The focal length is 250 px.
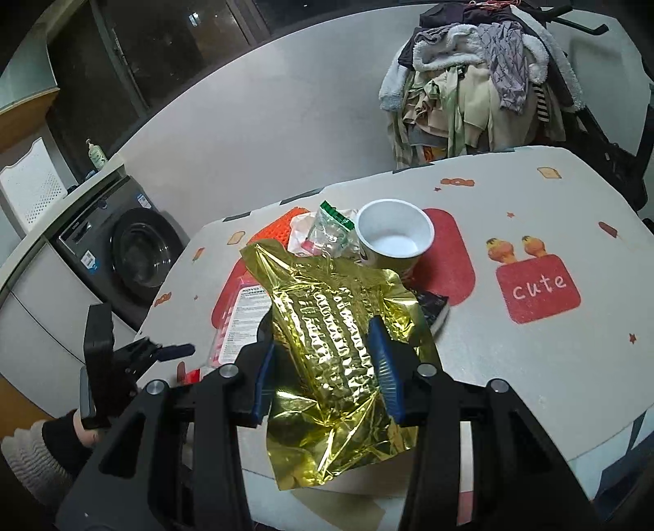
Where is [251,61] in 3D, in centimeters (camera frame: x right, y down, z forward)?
(-31.8, -84.5, 77.8)

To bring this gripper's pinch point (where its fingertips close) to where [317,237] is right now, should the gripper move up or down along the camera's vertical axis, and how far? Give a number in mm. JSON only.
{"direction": "up", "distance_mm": 66}

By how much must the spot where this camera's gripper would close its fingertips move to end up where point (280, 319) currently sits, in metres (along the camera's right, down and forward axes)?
(-0.026, -0.006, 0.001)

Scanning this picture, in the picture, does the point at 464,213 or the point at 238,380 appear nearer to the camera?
the point at 238,380

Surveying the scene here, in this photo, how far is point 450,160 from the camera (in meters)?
0.431

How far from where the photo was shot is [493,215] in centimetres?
28.7

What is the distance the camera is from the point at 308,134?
3.370 ft

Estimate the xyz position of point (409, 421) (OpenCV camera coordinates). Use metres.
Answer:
(0.024, 0.047, 0.060)

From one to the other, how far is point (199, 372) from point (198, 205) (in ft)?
3.652

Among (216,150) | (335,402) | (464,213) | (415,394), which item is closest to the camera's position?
(415,394)

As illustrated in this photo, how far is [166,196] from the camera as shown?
1114 mm

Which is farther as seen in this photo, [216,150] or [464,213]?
[216,150]

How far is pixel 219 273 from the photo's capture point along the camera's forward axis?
0.452m

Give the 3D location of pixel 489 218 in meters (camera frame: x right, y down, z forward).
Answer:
(0.220, -0.058, 0.286)

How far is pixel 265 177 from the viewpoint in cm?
113.8

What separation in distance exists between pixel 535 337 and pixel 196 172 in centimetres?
133.0

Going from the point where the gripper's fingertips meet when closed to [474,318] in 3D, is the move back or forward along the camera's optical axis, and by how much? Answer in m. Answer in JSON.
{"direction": "forward", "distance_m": 0.079}

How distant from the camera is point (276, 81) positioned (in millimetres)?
855

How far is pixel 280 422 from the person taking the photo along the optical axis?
9.6cm

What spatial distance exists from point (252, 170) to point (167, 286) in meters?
0.776

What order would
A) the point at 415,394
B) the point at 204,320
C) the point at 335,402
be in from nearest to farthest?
the point at 415,394
the point at 335,402
the point at 204,320

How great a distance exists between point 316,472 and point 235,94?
120.0cm

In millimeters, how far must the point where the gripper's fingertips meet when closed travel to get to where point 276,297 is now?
35

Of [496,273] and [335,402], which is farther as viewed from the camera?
[496,273]

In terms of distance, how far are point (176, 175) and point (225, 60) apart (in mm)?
626

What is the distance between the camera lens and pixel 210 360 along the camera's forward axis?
0.303 m

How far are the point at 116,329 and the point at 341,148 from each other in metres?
1.267
